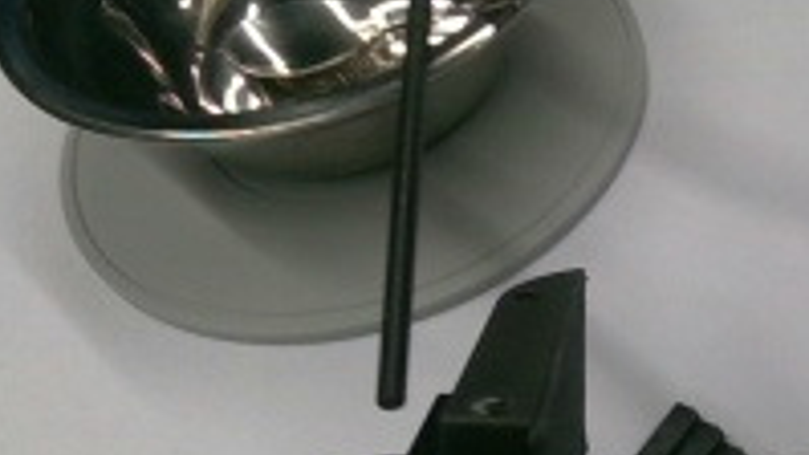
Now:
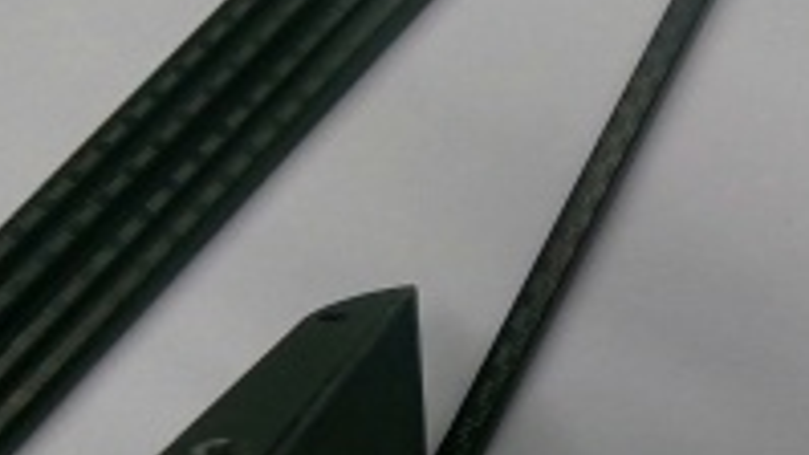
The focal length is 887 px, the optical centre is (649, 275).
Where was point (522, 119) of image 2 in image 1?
out of view
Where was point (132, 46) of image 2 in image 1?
out of view
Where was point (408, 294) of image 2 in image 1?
on the gripper
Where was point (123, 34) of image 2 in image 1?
out of view
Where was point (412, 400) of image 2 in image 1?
on the gripper
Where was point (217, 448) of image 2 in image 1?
on the gripper
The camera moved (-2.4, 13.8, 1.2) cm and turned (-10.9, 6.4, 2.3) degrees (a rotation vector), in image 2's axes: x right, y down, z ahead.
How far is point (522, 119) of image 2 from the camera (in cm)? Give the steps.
Same point in image 1: out of view, so can't triangulate
Depth ≈ 12.5 cm
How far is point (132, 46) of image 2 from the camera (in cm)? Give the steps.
Same point in image 1: out of view, so can't triangulate
Depth ≈ 12.9 cm
